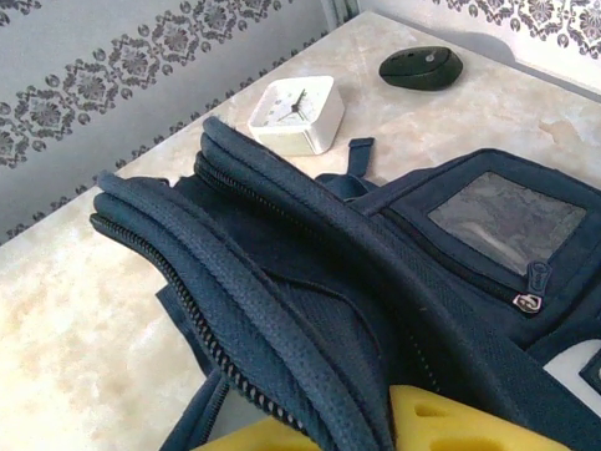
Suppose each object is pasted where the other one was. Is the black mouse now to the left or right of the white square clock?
left

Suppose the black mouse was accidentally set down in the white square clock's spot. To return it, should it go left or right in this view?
right

